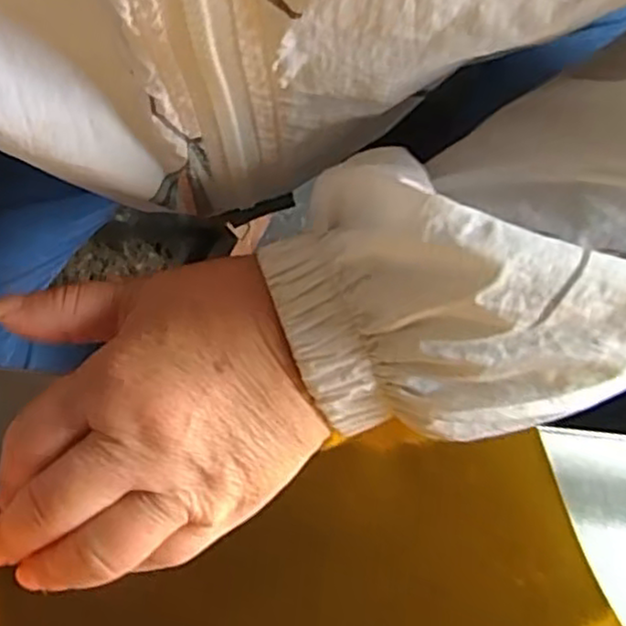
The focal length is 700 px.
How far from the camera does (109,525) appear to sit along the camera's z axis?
0.198 metres

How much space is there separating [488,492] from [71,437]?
0.478 feet

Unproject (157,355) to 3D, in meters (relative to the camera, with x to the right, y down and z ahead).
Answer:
(-0.047, 0.012, 0.204)

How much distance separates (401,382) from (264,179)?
0.087 metres

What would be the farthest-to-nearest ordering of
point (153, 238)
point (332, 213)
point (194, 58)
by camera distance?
1. point (153, 238)
2. point (332, 213)
3. point (194, 58)

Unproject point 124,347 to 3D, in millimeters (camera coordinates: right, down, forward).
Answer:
(-58, 10, 207)

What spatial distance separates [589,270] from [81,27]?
14.5 cm

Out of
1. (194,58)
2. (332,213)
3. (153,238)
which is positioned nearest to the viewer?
(194,58)

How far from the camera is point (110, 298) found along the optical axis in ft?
0.742

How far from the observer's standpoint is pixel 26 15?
177 millimetres

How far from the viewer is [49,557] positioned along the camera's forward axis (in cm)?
20.6

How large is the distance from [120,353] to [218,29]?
0.317 ft

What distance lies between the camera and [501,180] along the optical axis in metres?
0.205

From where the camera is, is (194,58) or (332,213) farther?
(332,213)

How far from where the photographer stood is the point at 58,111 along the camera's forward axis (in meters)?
0.196

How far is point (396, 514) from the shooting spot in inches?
10.27

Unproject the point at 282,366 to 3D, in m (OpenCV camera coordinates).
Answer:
(-0.011, 0.016, 0.212)

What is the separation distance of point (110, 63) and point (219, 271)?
0.235 ft

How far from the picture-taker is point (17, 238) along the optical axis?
34.2cm

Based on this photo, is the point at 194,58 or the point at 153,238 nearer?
the point at 194,58

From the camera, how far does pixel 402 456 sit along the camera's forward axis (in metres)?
0.265

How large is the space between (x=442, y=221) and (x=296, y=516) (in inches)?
4.97
